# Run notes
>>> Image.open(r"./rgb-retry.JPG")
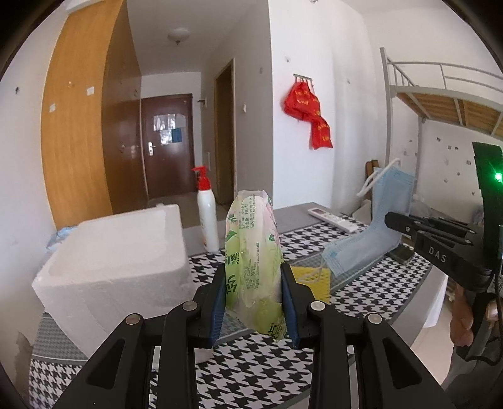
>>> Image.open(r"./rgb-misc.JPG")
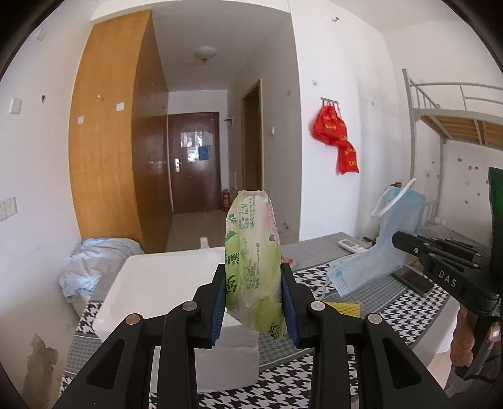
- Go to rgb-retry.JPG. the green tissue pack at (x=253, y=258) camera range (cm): 10.2
